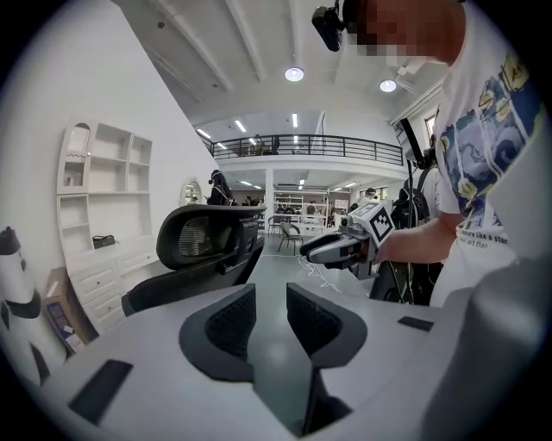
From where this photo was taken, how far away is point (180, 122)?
1.535 m
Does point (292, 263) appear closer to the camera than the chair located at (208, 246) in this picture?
no
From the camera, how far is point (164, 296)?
0.196 m
